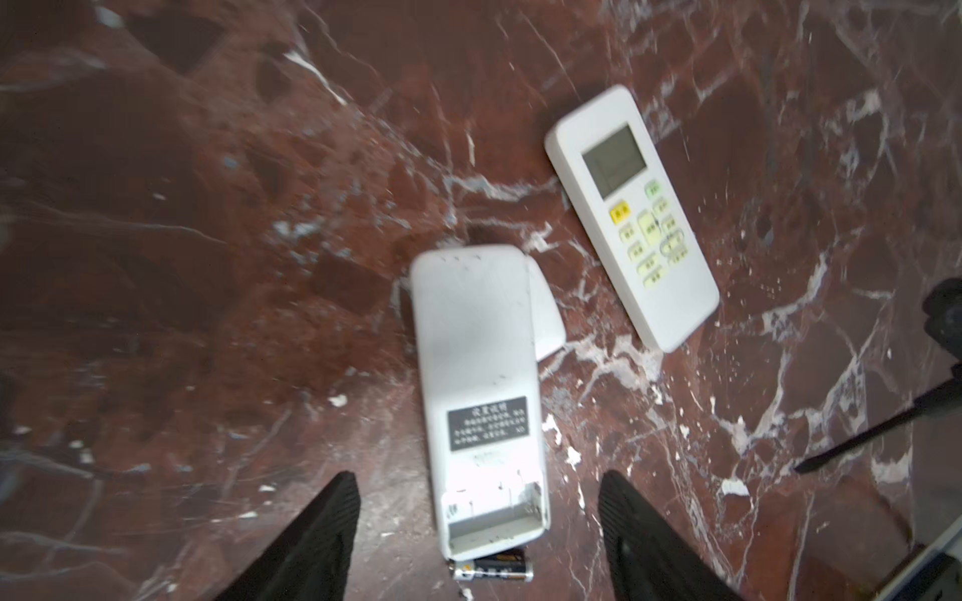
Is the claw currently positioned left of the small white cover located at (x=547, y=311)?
yep
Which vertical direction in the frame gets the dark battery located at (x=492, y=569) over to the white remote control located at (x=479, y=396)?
up
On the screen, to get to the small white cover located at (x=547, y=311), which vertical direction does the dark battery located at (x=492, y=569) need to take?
up
